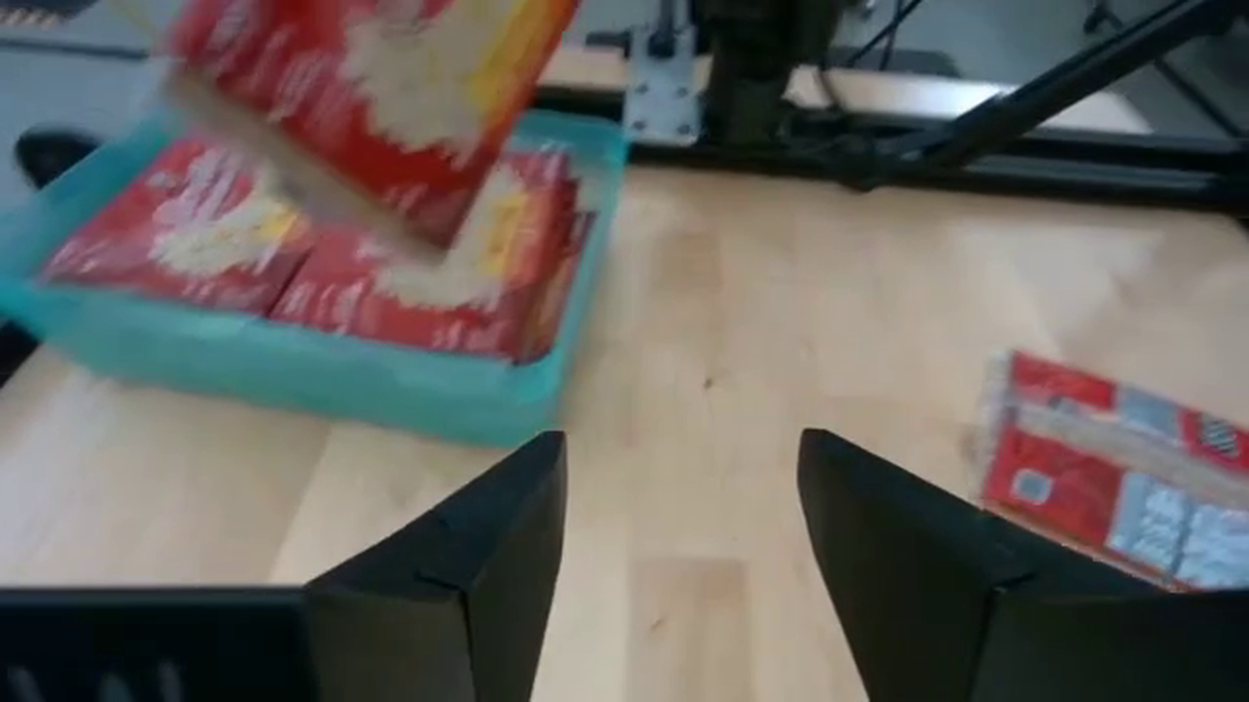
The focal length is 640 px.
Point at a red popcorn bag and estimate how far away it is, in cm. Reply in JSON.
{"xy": [198, 240], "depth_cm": 29.0}
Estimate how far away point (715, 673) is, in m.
0.231
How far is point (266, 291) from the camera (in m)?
0.271
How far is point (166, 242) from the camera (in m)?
0.288
